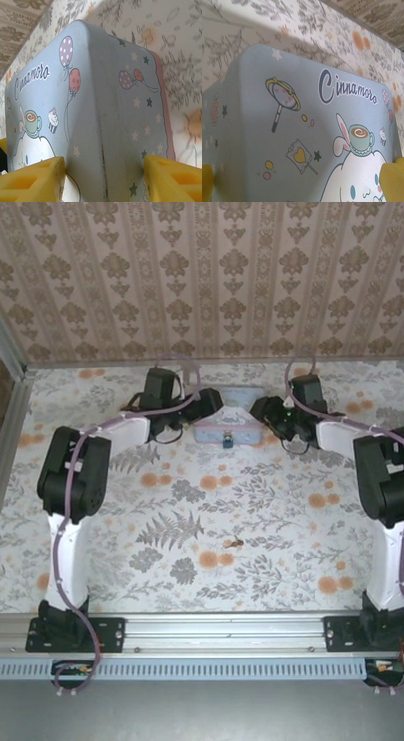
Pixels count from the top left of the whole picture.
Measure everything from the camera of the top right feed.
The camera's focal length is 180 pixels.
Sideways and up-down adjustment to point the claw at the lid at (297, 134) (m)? Approximately 0.000 meters left and 0.022 meters up.
